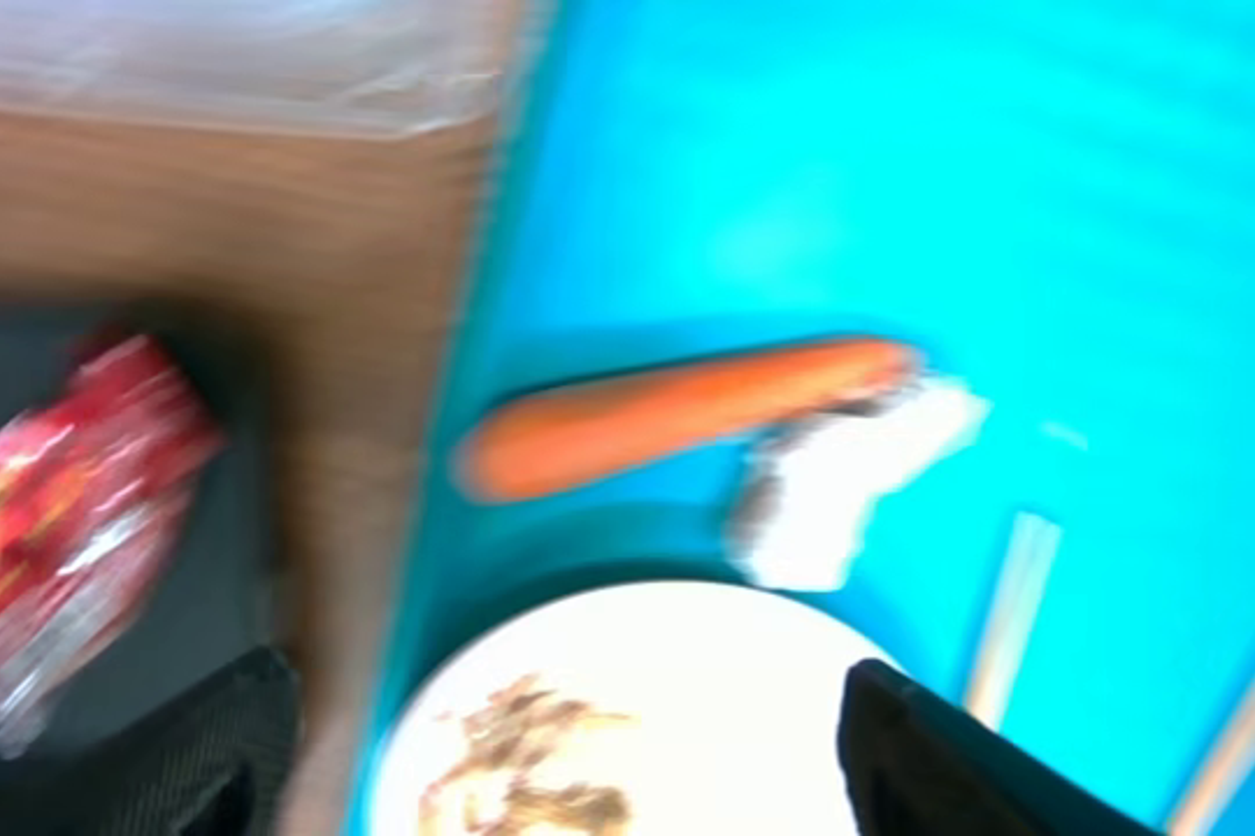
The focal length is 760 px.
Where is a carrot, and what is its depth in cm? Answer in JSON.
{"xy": [579, 430], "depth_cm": 20.5}
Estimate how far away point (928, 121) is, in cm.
21.1
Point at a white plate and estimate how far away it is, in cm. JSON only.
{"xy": [710, 658], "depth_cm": 23.6}
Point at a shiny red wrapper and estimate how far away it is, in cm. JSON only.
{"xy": [42, 553], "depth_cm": 21.5}
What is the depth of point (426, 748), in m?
0.243
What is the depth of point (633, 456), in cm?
21.0
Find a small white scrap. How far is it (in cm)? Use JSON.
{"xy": [837, 460], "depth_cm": 21.7}
